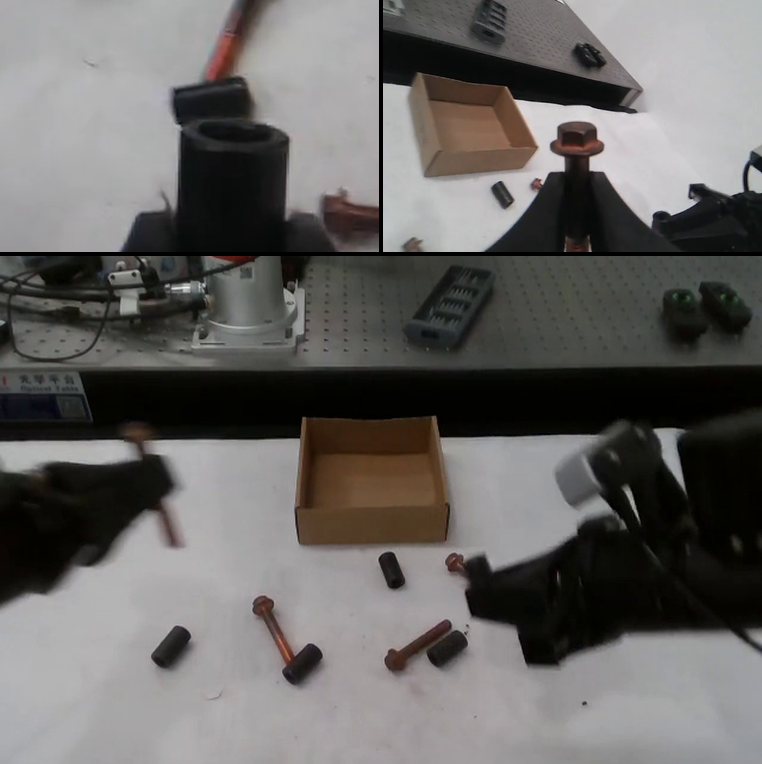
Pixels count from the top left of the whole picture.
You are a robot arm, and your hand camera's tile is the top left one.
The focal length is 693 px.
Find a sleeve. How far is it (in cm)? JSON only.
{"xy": [232, 194], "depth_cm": 10.0}
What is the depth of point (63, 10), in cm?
37.2
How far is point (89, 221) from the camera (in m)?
0.30
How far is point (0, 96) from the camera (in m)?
0.35
